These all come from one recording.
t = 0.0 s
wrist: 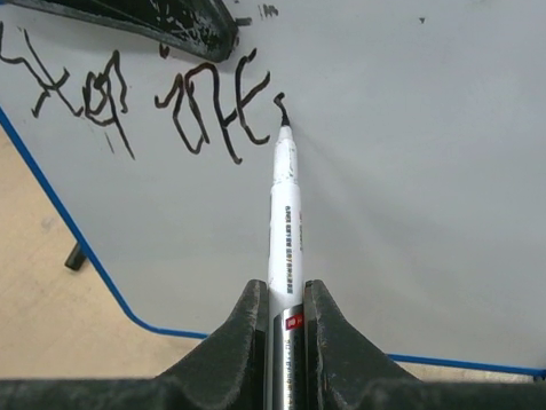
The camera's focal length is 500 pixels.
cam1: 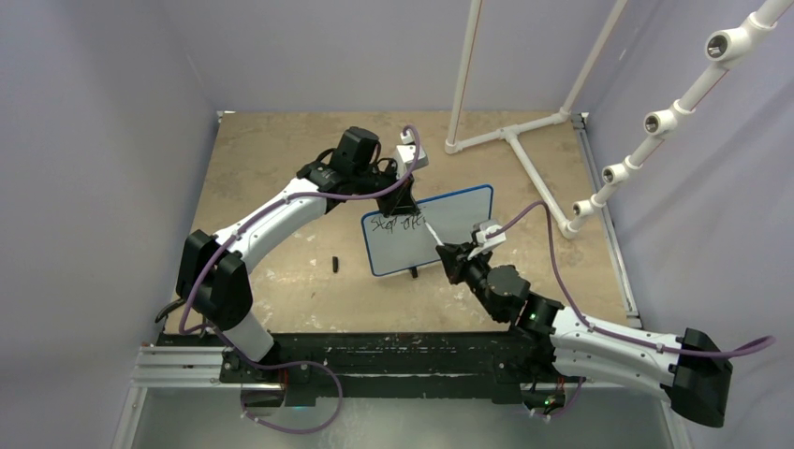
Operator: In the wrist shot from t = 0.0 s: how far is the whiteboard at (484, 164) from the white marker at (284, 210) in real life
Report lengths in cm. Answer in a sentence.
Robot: I get 7.8 cm.
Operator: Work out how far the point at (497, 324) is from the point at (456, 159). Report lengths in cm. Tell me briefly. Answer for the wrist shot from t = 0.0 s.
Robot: Roughly 9.8 cm in a straight line.
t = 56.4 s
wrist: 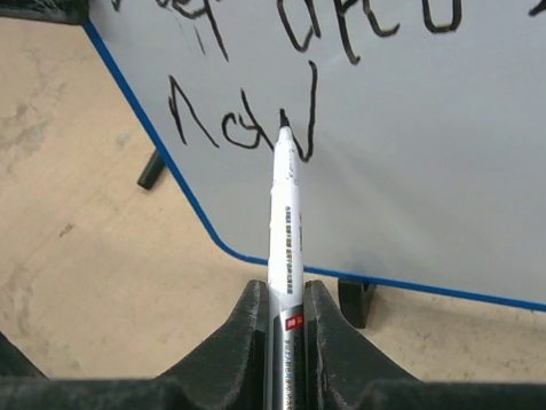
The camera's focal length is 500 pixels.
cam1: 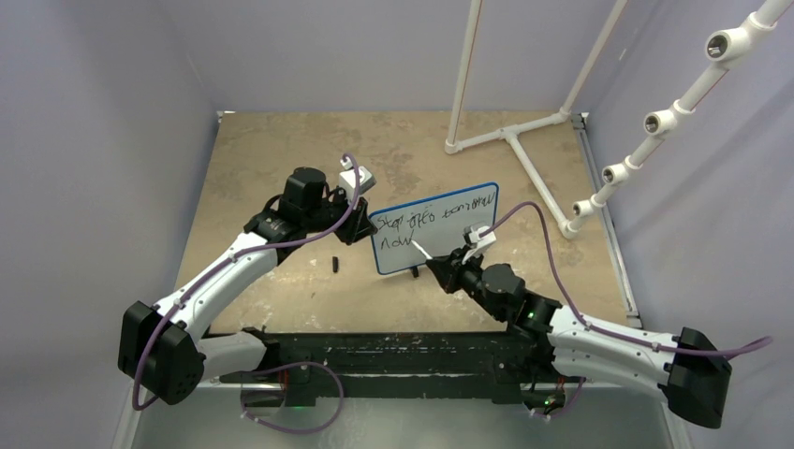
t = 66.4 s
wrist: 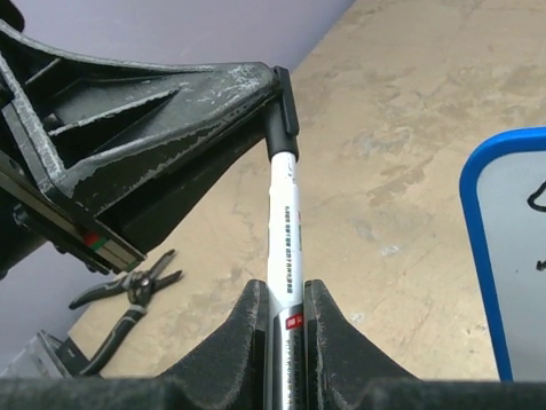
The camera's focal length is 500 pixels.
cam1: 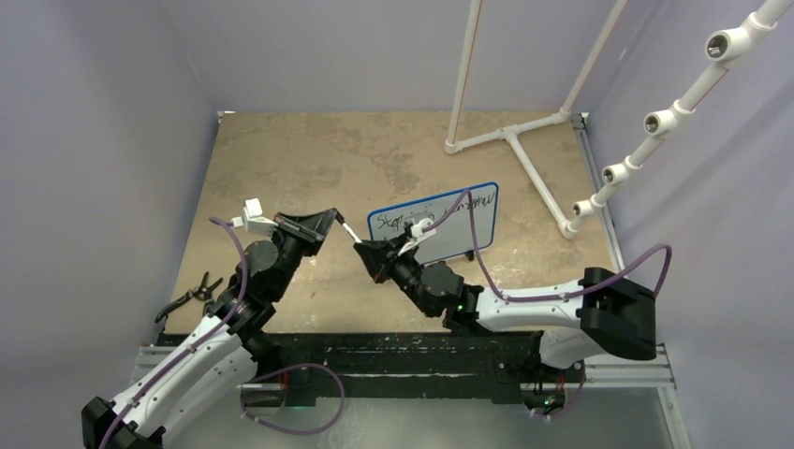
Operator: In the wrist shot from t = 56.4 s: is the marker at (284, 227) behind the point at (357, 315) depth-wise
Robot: nope
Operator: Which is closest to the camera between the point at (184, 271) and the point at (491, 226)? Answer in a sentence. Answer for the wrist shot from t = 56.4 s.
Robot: That's the point at (491, 226).
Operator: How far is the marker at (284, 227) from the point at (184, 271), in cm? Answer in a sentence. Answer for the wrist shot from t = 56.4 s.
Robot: They're about 20.3 cm apart.
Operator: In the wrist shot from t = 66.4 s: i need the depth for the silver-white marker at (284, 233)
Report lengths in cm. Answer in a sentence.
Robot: It's roughly 14.9 cm from the lens.
